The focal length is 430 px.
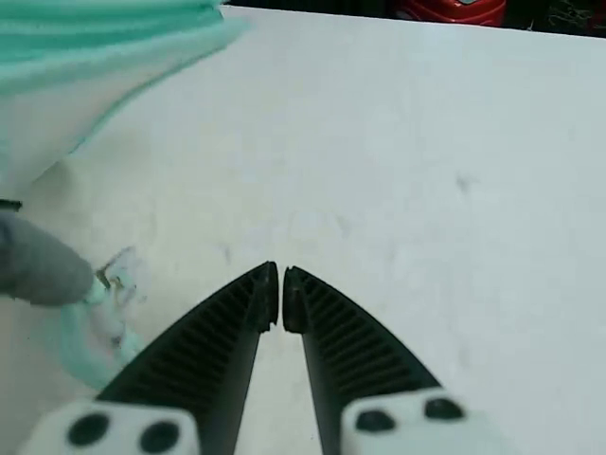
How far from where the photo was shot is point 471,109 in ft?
1.196

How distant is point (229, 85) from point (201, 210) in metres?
0.141

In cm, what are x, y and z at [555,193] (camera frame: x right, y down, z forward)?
(17.5, -2.4, 30.9)

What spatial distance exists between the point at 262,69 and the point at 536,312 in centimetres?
29.4

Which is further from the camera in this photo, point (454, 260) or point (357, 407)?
point (454, 260)

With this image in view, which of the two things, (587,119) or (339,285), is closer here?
(339,285)

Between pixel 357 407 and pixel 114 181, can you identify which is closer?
pixel 357 407

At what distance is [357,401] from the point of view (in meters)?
0.084

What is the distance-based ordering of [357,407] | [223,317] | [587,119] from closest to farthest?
1. [357,407]
2. [223,317]
3. [587,119]

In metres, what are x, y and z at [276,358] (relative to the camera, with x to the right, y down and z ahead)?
(-0.020, 0.069, 0.223)

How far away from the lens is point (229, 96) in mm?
361

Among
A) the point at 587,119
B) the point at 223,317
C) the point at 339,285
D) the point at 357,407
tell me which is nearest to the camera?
the point at 357,407

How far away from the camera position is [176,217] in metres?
0.279

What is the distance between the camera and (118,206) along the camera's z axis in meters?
0.282

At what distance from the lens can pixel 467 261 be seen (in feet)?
0.884

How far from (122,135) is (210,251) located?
132 mm

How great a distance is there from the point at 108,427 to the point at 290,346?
0.160m

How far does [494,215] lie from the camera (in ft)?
0.962

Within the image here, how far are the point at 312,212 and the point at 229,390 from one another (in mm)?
201

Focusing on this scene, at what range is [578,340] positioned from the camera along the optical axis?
0.241 metres

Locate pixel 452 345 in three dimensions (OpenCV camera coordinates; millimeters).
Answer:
(76, 64, 234)

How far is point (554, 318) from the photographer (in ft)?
0.813

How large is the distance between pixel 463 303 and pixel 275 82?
0.244 meters
